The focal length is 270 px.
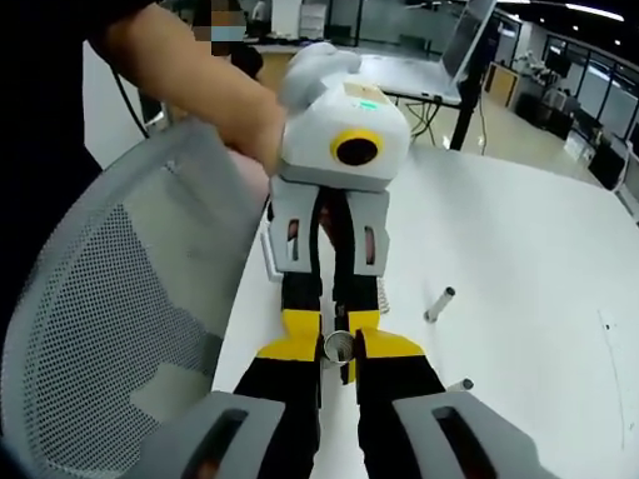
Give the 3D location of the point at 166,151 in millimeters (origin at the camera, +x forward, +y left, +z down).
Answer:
(237, 163, -88)

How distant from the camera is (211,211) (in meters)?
0.30

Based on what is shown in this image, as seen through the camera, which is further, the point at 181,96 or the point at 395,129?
the point at 181,96

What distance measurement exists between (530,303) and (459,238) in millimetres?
154

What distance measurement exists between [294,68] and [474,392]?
0.33 metres

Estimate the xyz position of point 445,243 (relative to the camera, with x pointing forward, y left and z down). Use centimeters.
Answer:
(35.7, -18.3, 0.8)

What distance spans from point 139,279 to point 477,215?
1.601 feet

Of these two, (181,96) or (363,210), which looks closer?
(363,210)

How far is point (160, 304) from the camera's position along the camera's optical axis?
0.22 m

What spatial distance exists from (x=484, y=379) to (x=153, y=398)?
34.1 centimetres

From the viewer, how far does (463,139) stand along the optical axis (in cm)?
60.7

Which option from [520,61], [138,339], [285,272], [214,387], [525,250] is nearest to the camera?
[285,272]

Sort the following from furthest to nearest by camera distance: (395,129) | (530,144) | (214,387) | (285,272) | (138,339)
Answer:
(530,144) → (214,387) → (138,339) → (285,272) → (395,129)

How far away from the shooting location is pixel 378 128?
4.77 inches

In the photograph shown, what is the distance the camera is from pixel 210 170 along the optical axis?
29.7 cm

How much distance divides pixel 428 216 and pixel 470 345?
214 millimetres

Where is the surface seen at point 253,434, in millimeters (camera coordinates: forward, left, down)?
(48, 16, 46)

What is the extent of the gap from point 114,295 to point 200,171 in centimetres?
17.2

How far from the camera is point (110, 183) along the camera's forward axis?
7.17 inches

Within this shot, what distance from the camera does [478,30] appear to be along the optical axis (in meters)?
0.28

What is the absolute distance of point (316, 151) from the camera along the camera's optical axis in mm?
138

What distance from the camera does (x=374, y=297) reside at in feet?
0.53

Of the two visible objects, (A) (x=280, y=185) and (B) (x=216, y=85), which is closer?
(A) (x=280, y=185)
